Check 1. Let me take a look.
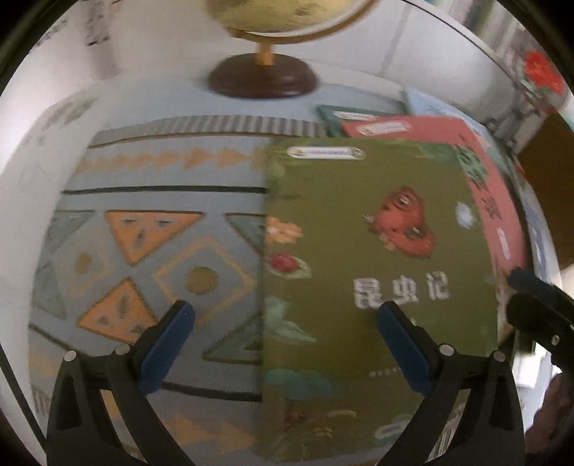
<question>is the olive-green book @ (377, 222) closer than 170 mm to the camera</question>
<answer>Yes</answer>
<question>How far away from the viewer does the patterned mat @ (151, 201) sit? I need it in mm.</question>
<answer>135 mm</answer>
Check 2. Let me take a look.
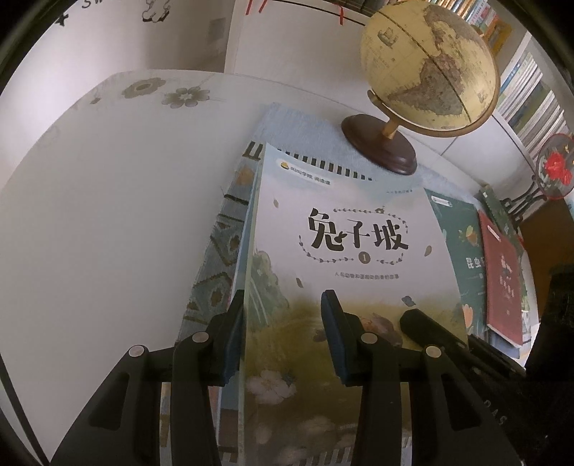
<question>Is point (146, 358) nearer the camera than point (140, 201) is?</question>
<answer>Yes</answer>
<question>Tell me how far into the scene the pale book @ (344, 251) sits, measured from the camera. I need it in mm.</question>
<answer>155 mm</answer>
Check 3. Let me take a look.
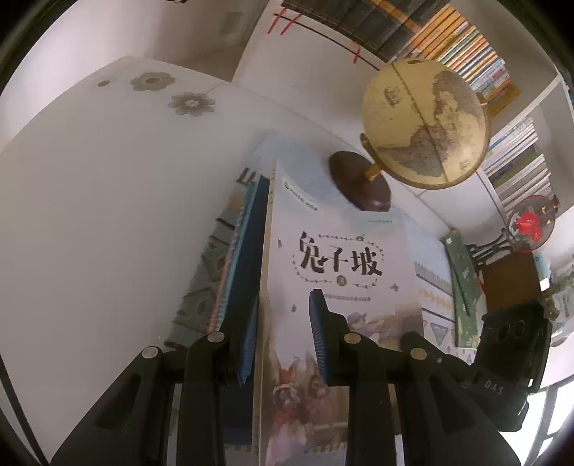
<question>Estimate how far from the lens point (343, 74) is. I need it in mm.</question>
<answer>299 mm</answer>
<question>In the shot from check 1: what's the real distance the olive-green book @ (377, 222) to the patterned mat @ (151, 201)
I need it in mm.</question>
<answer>156 mm</answer>
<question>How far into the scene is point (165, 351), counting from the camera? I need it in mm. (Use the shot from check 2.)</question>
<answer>70 mm</answer>
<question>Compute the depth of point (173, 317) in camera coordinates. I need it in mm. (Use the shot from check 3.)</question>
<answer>164 mm</answer>
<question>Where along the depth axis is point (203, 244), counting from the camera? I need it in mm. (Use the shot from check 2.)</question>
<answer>168 mm</answer>
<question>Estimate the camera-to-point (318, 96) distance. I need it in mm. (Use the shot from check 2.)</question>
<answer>343 mm</answer>
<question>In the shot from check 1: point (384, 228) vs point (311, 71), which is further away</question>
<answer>Point (311, 71)</answer>
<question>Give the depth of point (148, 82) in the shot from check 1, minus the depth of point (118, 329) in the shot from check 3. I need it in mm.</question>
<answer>77 mm</answer>
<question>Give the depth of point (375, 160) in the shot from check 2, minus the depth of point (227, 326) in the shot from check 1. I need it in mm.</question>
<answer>163 mm</answer>
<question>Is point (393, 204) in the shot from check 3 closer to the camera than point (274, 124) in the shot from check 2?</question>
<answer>No</answer>
